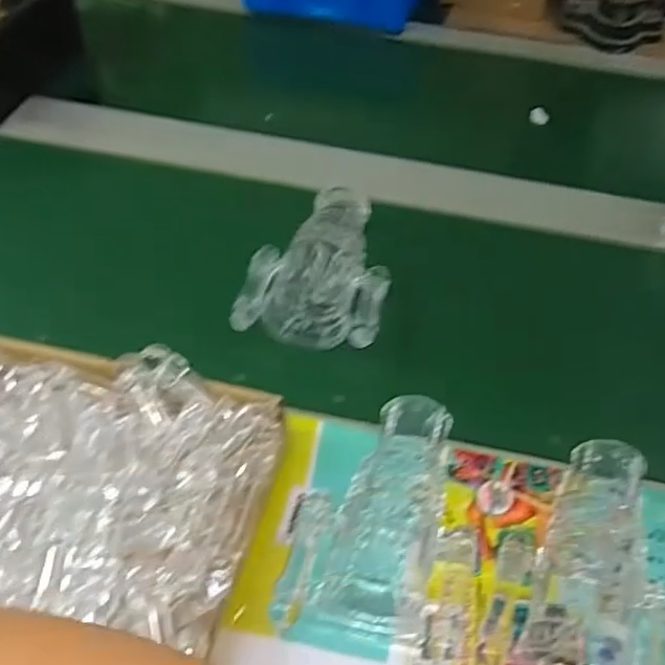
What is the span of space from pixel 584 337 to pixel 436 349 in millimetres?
226

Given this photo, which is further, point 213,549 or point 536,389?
point 536,389

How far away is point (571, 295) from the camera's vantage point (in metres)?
0.821

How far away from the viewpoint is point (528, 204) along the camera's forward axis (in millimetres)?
885

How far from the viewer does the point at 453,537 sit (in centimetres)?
42.7

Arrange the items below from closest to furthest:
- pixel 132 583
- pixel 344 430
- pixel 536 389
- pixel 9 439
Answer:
pixel 132 583
pixel 9 439
pixel 344 430
pixel 536 389

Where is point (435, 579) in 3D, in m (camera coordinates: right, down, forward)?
(0.071, 0.172, 0.416)

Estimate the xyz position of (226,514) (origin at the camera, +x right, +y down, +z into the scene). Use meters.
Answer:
(-0.072, 0.127, 0.437)

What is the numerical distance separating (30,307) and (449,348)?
25.72 inches

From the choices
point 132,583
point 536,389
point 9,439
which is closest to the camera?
point 132,583

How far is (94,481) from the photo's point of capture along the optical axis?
416mm

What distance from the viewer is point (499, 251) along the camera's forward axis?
88.3 cm

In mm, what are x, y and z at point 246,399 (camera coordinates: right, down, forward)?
(-63, 52, 485)

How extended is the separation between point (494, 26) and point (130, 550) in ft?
3.095

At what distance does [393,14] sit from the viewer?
3.209 feet

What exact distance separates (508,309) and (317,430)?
0.453 metres

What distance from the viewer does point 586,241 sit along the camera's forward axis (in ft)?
2.609

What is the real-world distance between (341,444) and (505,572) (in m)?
0.170

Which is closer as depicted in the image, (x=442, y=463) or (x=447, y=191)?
(x=442, y=463)

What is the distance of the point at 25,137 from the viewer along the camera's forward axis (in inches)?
33.73

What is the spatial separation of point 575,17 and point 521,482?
0.838 meters

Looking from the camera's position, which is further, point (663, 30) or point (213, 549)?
point (663, 30)

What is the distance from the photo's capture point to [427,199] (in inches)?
37.84
